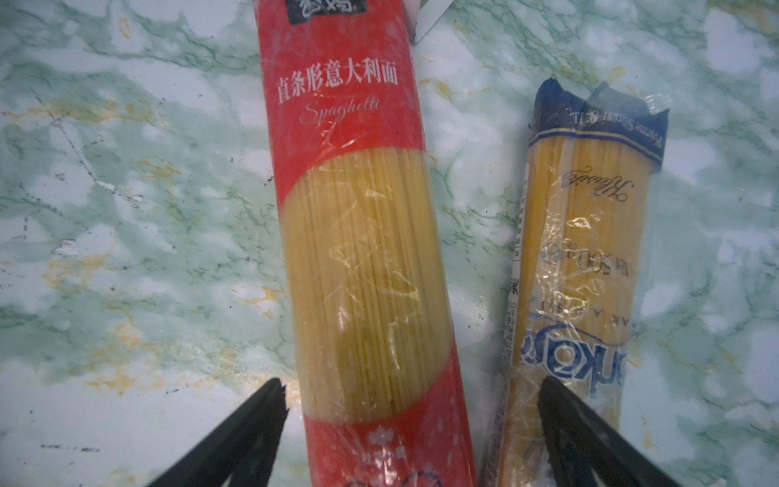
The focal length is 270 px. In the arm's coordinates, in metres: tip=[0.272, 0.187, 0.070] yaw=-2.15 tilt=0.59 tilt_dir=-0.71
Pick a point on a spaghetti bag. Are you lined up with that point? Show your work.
Spaghetti bag: pixel (382, 399)
Spot straight below the gripper: (401, 367)
Offset right in the image ≈ -0.009 m
Offset up in the image ≈ -0.012 m
Image right, in the arm's axes = (cos(yaw), sin(yaw)) = (cos(-2.15), sin(-2.15)) = (-0.547, -0.837)
Image up, in the arm's axes = (-sin(yaw), cos(yaw)) = (0.837, -0.547)
Move = offset right × image right + offset up × image up = -0.009 × (-0.547, -0.837) + (-0.012) × (0.837, -0.547) = (-0.005, 0.014) m
New position = tip + move = (0.272, 0.187) + (-0.005, 0.014) = (0.267, 0.201) m
Distance to move = √((-0.005)² + 0.014²) = 0.015 m
Lined up (within 0.02 m)? 0.015 < 0.02, so yes
